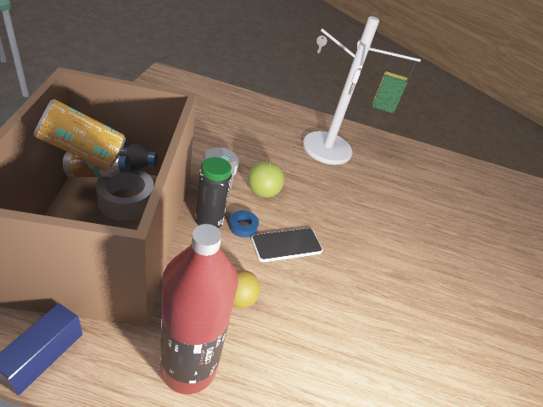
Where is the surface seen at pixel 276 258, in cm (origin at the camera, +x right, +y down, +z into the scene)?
(0.9, 11.0, 81.1)

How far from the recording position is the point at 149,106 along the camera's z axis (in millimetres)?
799

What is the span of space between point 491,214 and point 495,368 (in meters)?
0.465

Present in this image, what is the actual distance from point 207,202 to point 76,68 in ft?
6.708

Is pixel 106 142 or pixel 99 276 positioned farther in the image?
pixel 106 142

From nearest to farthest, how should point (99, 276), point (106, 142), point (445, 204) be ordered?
point (99, 276), point (106, 142), point (445, 204)

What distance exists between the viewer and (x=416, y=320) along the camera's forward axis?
780 millimetres

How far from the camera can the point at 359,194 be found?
1023 mm

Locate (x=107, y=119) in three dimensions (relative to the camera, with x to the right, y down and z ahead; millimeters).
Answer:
(-334, -172, 822)

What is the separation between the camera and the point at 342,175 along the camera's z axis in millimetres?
1065

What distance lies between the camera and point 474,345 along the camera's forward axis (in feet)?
2.509

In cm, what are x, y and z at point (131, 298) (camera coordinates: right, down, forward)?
(-21.2, 14.4, 60.9)

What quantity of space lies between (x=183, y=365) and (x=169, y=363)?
27 mm

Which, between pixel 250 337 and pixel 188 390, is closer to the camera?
pixel 188 390

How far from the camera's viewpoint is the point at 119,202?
0.777 metres

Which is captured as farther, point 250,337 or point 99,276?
point 250,337

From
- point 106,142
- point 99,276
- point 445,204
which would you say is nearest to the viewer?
point 99,276

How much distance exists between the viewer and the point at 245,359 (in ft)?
2.157

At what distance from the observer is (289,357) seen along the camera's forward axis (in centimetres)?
67.4

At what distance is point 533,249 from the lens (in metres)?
1.003

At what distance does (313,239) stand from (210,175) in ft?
0.890

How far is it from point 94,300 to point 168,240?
17.3cm

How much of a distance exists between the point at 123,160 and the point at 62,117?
16.3cm
